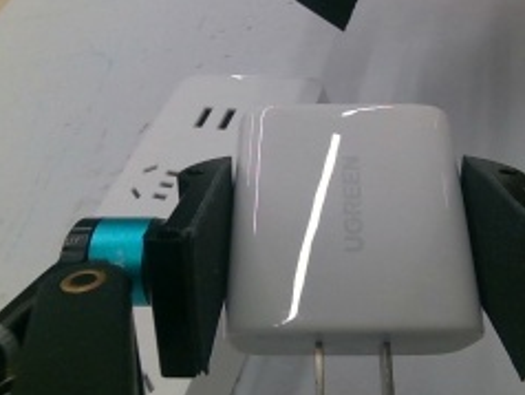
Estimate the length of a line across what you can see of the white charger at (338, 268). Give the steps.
Actual size ≈ 4.0 cm
Edge pixels: (232, 268), (470, 268)
Apparent size = 470 − 232 = 238 px
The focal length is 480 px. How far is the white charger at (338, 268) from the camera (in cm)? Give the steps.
Depth = focal length × actual size ÷ apparent size = 480 × 4.0 ÷ 238 = 8.1 cm
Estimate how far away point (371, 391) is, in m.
0.17
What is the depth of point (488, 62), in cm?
24.0
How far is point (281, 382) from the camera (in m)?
0.18
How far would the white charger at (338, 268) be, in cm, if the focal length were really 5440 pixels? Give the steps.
Depth = focal length × actual size ÷ apparent size = 5440 × 4.0 ÷ 238 = 91.4 cm
